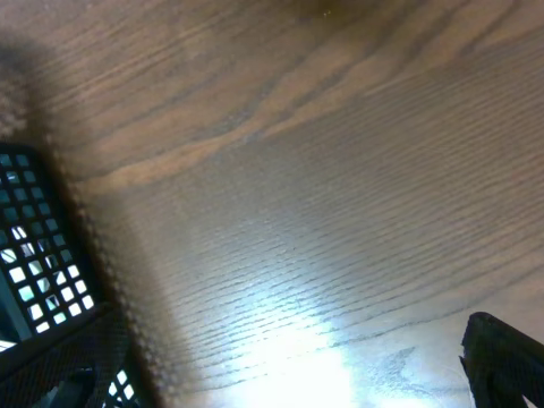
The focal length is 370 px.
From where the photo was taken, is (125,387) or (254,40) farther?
(125,387)

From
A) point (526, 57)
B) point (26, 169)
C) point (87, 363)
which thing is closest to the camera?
point (87, 363)

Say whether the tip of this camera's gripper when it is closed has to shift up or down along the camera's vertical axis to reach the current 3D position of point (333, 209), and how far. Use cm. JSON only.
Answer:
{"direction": "up", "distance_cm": 3.1}

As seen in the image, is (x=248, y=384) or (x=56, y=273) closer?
(x=56, y=273)

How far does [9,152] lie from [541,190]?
35.8 cm

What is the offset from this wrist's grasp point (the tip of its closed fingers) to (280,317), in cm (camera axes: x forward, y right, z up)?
(18.2, 0.2, -5.1)

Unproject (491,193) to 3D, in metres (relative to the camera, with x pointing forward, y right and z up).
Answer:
(0.240, 0.149, 0.007)

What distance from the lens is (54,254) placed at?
257mm

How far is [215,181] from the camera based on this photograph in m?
0.270

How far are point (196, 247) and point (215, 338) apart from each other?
0.239ft

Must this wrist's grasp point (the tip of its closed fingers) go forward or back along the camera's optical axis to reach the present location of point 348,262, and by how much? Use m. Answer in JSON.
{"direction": "forward", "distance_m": 0.168}

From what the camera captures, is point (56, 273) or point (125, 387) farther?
point (125, 387)

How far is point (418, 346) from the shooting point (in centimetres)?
26.2

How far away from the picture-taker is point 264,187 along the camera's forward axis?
10.43 inches

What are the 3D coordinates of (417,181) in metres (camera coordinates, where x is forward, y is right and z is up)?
(0.247, 0.100, 0.015)

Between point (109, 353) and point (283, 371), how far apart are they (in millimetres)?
215

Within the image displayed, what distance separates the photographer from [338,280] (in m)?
0.265

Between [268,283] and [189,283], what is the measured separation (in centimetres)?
6.1

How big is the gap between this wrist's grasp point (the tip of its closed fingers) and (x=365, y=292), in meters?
0.183

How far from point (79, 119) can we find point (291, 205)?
17.1cm

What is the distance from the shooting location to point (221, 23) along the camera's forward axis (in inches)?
10.00

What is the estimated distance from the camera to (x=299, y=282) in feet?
0.887

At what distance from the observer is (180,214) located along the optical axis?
0.911ft

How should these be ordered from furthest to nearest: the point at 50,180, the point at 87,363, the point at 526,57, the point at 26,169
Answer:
the point at 50,180
the point at 26,169
the point at 526,57
the point at 87,363

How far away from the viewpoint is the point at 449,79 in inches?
9.25

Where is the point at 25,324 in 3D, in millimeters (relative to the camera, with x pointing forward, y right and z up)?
(213, -138, -68)

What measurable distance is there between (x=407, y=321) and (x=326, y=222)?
0.093 metres
